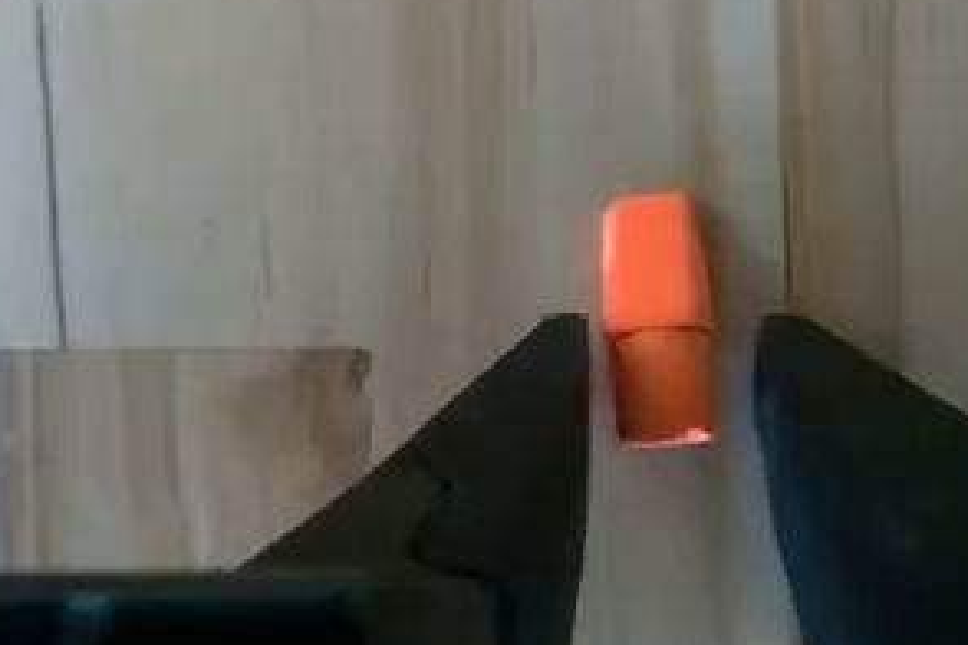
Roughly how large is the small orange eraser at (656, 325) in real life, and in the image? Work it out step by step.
Actual size ~ 2.4 cm
Edge pixels: (648, 196), (664, 446)
Apparent size = sqrt((664 - 648)**2 + (446 - 196)**2) = 251 px
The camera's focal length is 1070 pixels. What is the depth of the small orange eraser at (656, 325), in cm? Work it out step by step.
Distance from the camera = focal length * actual size / apparent size = 1070 * 2.4 / 251 = 10.2 cm
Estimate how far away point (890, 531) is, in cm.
7.2
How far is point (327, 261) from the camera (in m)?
0.11
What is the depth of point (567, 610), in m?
0.09
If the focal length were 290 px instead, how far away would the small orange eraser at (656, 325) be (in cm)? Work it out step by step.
Distance from the camera = focal length * actual size / apparent size = 290 * 2.4 / 251 = 2.8 cm
